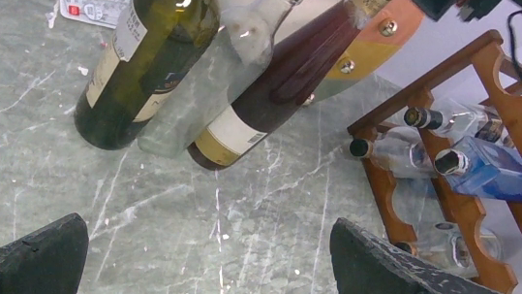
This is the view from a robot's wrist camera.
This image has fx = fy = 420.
**Distance the end effector must still advance to draw level with the uncorked dark wine bottle at [169, 18] in inches? Roughly is fine.**
8 inches

**Check whether the uncorked dark wine bottle at [169, 18] lies right of the TCP. Reply YES or NO.**
NO

